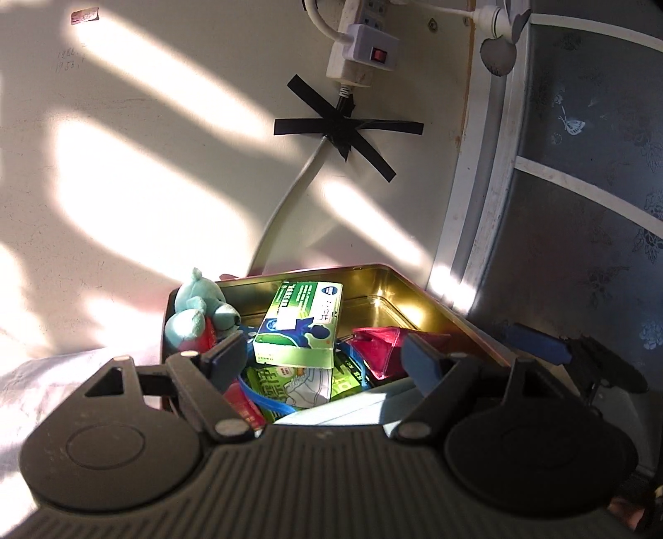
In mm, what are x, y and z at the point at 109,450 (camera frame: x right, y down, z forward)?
(-44, 38, 44)

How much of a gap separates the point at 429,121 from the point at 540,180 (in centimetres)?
21.1

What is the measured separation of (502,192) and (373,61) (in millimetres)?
333

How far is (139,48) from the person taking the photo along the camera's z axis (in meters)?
0.204

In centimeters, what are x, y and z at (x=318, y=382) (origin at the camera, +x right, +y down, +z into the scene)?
(-0.5, 11.2, 28.6)

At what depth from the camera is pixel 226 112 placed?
28.4 centimetres

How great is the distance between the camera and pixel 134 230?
0.952ft

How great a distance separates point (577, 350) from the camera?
154 millimetres

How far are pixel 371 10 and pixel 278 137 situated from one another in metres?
0.190

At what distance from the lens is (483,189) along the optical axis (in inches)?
19.23

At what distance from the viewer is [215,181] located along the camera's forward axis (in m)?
0.314

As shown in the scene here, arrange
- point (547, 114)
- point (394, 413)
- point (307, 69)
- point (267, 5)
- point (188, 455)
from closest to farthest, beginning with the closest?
point (188, 455) → point (394, 413) → point (267, 5) → point (307, 69) → point (547, 114)

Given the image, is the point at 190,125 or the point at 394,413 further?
the point at 190,125

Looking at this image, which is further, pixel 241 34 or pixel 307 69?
pixel 307 69

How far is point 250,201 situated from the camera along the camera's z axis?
1.137 ft

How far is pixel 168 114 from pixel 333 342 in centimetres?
28.2

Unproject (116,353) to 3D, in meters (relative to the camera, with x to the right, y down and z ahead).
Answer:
(-0.259, 0.109, 0.314)

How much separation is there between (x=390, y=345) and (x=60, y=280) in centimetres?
36.8

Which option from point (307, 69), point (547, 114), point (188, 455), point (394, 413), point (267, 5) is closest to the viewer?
point (188, 455)

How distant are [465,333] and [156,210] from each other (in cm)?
36.2

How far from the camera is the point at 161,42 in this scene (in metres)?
0.213

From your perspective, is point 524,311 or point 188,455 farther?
point 524,311

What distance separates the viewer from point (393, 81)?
1.178ft
